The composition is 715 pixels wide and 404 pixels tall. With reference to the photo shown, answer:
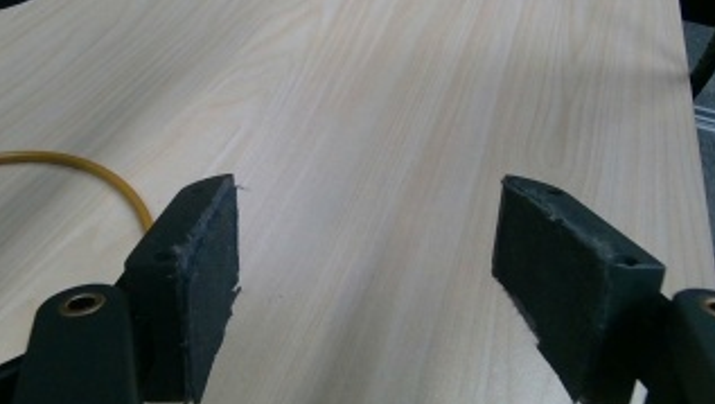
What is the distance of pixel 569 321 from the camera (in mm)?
84

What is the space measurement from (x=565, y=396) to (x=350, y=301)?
83 millimetres

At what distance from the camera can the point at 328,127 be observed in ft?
0.848

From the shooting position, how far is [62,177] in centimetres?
22.5

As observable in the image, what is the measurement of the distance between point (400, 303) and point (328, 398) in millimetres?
47

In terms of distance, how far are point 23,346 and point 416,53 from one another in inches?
10.03

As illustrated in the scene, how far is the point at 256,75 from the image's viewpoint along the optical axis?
28.2 cm

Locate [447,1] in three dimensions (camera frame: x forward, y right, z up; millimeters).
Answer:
(348, 64, 144)

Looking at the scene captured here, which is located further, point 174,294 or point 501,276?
point 501,276

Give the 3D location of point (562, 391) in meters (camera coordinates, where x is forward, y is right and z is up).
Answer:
(0.182, 0.073, -0.067)

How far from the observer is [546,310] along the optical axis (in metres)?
0.091

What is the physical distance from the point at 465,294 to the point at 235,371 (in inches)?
3.72

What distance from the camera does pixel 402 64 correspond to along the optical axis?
0.297 m

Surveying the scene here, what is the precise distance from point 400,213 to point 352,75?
10.3 cm

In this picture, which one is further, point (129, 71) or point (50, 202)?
point (129, 71)

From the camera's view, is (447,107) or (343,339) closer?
(343,339)

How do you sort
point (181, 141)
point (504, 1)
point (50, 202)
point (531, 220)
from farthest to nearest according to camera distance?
point (504, 1)
point (181, 141)
point (50, 202)
point (531, 220)

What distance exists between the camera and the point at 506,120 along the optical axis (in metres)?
0.271

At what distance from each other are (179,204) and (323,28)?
0.848ft

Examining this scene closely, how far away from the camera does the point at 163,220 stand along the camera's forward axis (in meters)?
0.080

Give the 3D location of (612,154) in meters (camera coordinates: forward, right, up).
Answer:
(0.260, 0.131, 0.025)

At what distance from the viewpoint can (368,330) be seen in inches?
7.48

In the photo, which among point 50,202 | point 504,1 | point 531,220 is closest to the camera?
point 531,220
